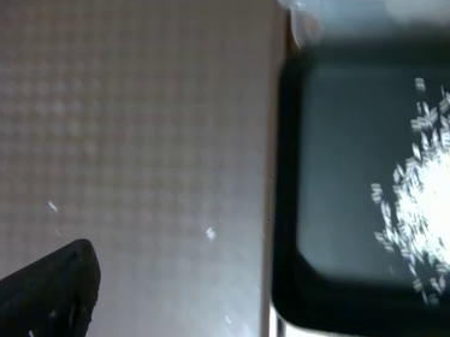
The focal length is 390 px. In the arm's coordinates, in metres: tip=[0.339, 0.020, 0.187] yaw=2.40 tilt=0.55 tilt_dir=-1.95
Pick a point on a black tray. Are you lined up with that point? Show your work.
Black tray: at (349, 95)
Spot straight below the gripper: (340, 198)
Offset right in the image ≈ 0.008 m
Offset up in the image ≈ 0.075 m
Image right, in the arm's axes = (cos(yaw), sin(yaw)) = (cos(2.40), sin(2.40)) = (-0.737, 0.675)
Image up, in the arm's axes = (-sin(yaw), cos(yaw)) = (-0.675, -0.737)
Move = offset right · image right + offset up · image up = 0.008 · (-0.737, 0.675) + 0.075 · (-0.675, -0.737) = (-0.057, -0.050) m
Goal = tip + move = (0.339, 0.020) + (-0.057, -0.050) = (0.282, -0.030) m
Length of the move = √((-0.057)² + (-0.050)²) = 0.076 m
Lined up (within 0.02 m)? 0.076 ≥ 0.02, so no
